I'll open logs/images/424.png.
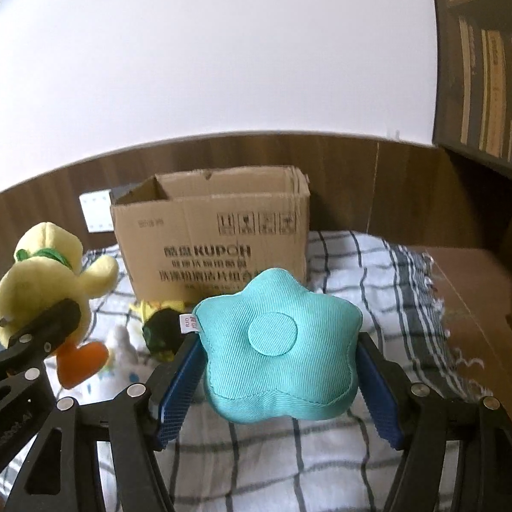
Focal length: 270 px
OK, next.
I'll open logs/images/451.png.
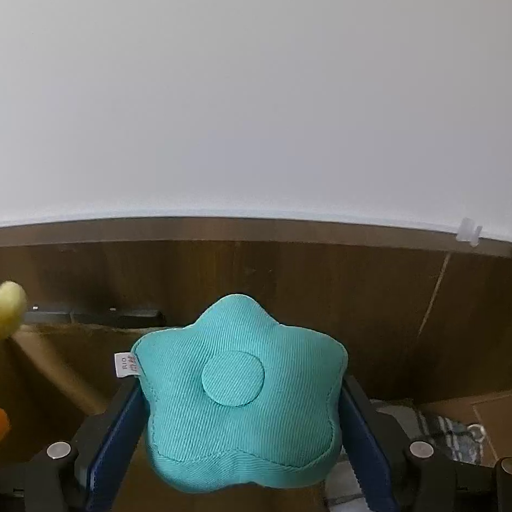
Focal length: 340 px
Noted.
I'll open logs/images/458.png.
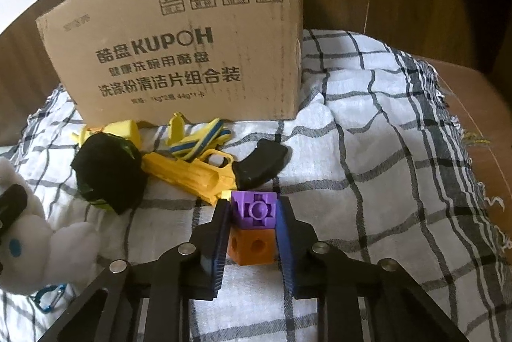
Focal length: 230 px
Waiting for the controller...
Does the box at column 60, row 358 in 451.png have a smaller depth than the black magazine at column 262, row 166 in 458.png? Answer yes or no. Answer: no
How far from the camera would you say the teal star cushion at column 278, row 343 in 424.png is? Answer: roughly 100 millimetres
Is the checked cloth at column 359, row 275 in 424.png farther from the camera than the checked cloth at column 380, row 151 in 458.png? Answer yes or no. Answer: yes
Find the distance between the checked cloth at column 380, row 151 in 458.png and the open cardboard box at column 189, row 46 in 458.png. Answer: roughly 169 millimetres
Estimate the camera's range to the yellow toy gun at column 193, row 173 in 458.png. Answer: roughly 168 millimetres
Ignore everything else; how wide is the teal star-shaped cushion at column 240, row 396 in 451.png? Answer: roughly 62 millimetres
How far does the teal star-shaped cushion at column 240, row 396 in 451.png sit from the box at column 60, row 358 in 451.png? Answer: roughly 188 millimetres
